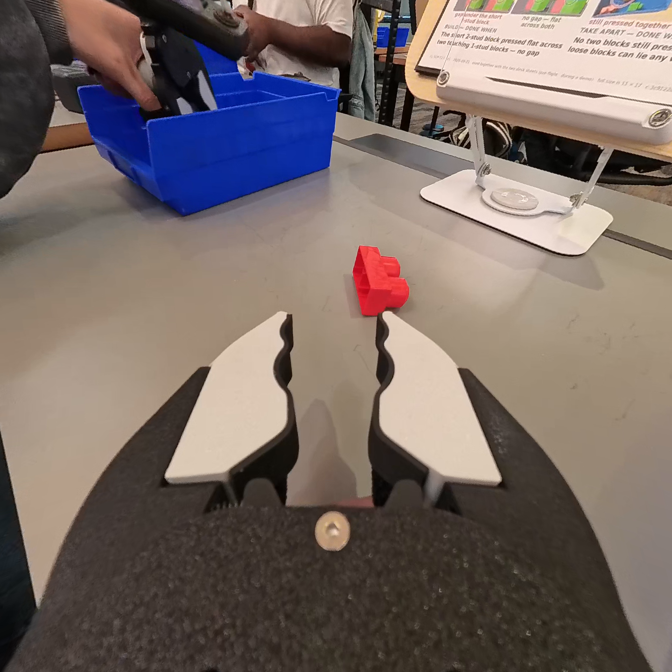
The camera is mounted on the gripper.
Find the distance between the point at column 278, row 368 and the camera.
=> Roughly 9.4 centimetres from the viewpoint.
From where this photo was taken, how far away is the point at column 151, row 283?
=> Close to 27.3 centimetres.
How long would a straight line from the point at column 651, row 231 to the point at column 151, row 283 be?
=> They're about 60.6 centimetres apart.
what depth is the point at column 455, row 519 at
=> 5.1 centimetres.
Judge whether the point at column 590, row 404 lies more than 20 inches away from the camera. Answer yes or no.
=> no
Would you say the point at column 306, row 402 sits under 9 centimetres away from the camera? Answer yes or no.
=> no
